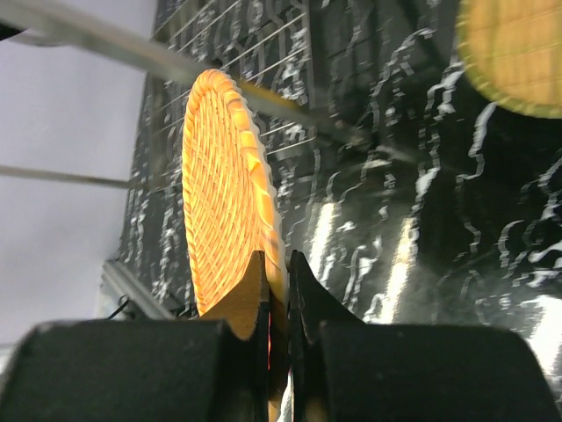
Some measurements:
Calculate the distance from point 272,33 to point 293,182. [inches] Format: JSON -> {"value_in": 9}
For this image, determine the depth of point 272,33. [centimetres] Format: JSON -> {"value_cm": 50}
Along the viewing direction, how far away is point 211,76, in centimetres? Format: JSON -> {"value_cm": 17}
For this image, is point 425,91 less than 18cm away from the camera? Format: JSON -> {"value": false}
